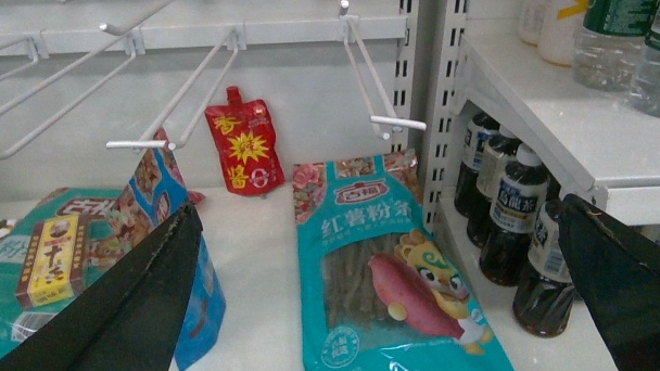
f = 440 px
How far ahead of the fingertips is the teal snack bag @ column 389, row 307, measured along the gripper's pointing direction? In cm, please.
22.4 cm.
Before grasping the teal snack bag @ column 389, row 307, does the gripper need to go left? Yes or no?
No.
